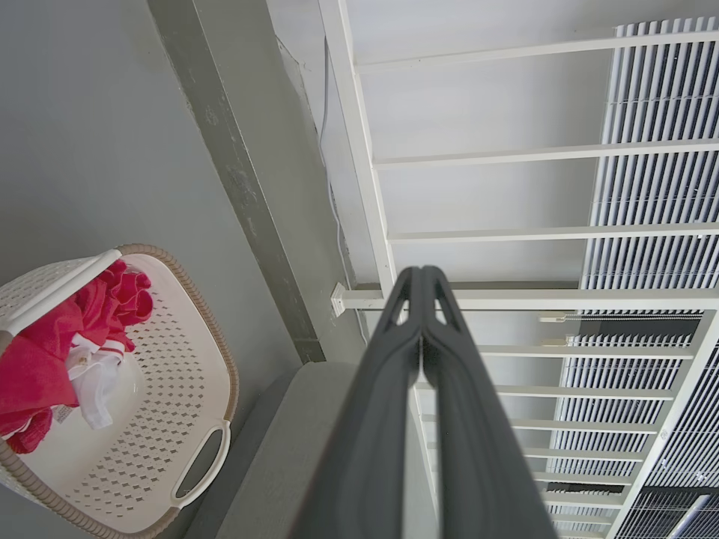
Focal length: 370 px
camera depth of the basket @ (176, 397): 551mm
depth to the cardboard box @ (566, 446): Can't see any cardboard box
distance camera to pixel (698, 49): 555mm
